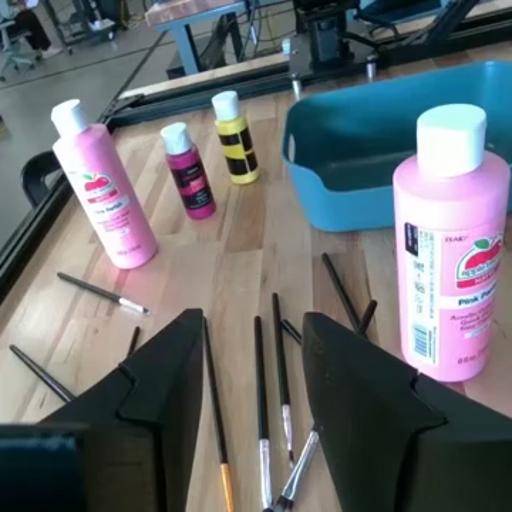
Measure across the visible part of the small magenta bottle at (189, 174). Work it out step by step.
True span: about 9.9 cm
Endpoints: (171, 125), (205, 216)
Span in pixels = sqrt((205 - 171)^2 + (216 - 125)^2) = 97 px
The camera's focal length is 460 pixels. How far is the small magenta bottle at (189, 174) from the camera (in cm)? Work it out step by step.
Depth = focal length * true span / span in pixels = 460 * 9.9 / 97 = 46.9 cm
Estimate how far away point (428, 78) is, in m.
0.426
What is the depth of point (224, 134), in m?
0.490
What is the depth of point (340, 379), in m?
0.081
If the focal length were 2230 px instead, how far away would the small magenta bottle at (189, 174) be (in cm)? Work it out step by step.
Depth = focal length * true span / span in pixels = 2230 * 9.9 / 97 = 227.6 cm
